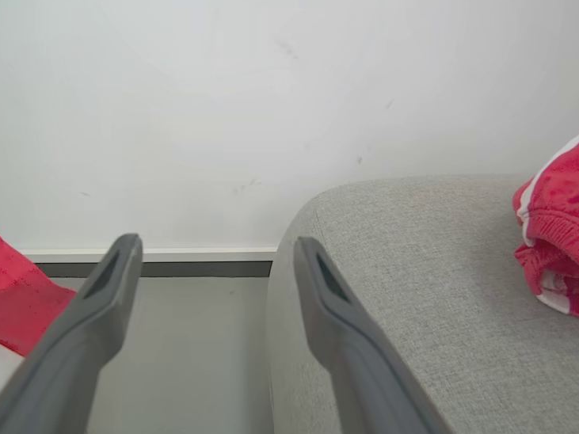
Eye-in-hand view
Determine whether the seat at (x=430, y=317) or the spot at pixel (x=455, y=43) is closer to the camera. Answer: seat at (x=430, y=317)
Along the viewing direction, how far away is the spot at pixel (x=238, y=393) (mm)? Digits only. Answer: 577
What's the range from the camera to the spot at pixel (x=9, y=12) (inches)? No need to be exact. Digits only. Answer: 19
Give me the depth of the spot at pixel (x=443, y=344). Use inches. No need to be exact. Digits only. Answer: 10
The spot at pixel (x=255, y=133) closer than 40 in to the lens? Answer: Yes
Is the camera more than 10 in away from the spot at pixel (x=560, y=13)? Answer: Yes
